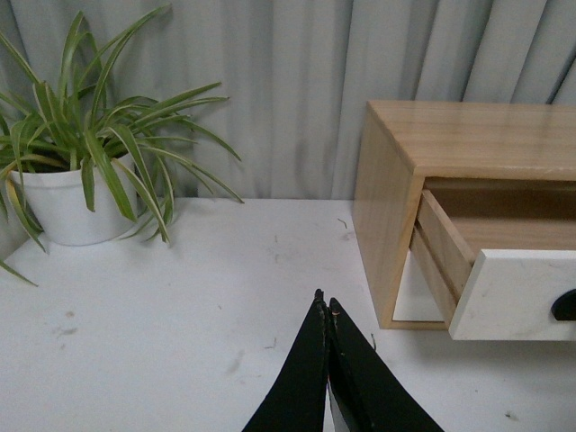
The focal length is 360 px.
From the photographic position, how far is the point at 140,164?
47.5 centimetres

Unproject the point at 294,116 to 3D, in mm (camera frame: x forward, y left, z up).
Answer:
(611, -12, 178)

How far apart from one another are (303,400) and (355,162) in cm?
61.8

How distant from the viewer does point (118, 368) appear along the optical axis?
1.240ft

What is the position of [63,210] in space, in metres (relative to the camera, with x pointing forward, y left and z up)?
(0.508, 0.320, 0.016)

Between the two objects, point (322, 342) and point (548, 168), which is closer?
point (322, 342)

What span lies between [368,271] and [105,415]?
1.147 feet

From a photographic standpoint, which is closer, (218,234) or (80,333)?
(80,333)

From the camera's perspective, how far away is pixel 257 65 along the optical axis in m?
0.569

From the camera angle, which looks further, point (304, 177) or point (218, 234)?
point (304, 177)

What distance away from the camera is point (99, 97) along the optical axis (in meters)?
0.574

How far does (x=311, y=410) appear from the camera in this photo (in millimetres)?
61

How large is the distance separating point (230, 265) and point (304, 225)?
0.532ft

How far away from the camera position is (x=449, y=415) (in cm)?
34.2

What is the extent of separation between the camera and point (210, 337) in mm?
418

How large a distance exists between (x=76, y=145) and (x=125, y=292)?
228 mm

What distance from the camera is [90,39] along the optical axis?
53.9 centimetres
